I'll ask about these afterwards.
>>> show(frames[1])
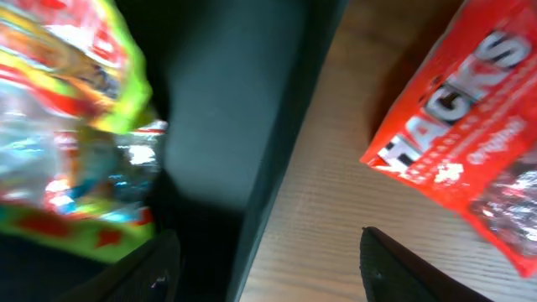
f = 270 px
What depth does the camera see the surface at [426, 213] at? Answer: ~19.4 centimetres
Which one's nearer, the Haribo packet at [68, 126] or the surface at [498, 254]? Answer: The Haribo packet at [68, 126]
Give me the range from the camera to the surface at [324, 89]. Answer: ~16.4 centimetres
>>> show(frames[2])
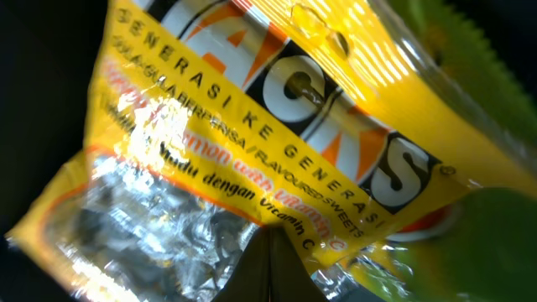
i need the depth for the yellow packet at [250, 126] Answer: ~8.2 centimetres
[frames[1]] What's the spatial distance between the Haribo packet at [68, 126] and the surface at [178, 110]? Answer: ~5.7 centimetres
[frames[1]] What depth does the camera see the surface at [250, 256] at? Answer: ~20.5 centimetres
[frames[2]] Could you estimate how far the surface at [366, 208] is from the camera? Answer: ~8.4 centimetres
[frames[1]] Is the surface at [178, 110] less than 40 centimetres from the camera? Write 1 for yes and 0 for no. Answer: 1
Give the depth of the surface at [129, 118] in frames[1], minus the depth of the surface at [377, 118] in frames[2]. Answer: 6.3 centimetres
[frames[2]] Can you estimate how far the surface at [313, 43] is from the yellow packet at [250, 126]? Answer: ~3.0 centimetres
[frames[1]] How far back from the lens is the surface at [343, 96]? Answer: ~16.6 centimetres
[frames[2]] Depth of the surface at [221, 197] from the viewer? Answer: ~9.0 centimetres
